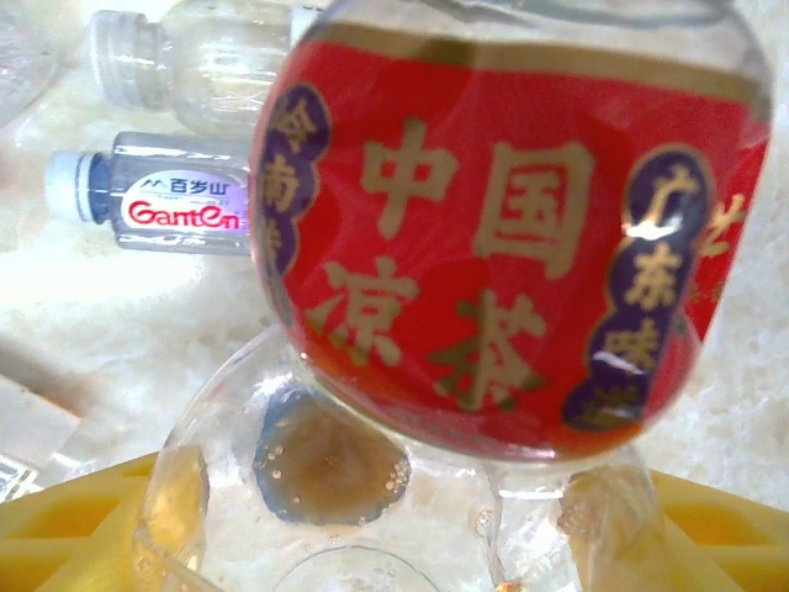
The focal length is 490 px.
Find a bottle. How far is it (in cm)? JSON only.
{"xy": [170, 194], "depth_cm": 21.5}
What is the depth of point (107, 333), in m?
0.267
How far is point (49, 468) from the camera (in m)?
0.269
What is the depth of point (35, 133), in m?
0.243
